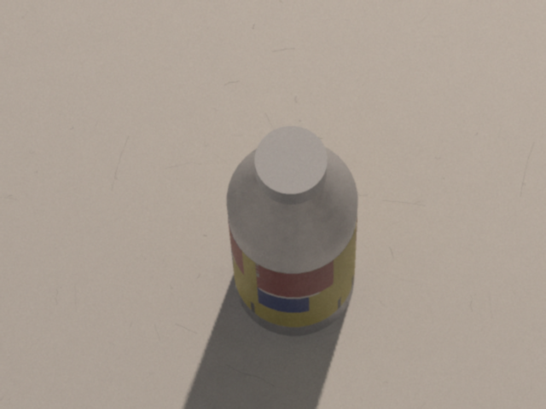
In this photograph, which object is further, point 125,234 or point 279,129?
point 125,234

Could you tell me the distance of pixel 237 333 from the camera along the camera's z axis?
1.143 meters

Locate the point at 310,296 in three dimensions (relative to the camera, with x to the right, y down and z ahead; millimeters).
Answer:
(17, 41, 1086)

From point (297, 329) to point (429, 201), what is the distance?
0.093 metres

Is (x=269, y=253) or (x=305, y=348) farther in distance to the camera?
(x=305, y=348)

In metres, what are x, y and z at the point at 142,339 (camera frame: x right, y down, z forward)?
(-0.062, 0.064, 1.143)

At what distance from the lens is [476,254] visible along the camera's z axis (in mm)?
1154

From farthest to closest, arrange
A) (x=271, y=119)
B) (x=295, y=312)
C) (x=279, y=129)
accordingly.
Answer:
1. (x=271, y=119)
2. (x=295, y=312)
3. (x=279, y=129)

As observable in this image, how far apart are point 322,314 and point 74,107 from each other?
16.7cm

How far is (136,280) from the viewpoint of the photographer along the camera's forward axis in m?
1.153

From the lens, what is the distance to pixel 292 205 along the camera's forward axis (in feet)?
3.323

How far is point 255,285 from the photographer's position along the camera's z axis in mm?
1086

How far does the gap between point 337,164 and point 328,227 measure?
1.12 inches

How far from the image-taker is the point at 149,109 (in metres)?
1.182

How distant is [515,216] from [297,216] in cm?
17.8

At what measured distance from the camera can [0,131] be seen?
3.869 ft

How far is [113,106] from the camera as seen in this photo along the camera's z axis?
3.881ft

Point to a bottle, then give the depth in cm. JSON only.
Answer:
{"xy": [293, 233], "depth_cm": 102.4}
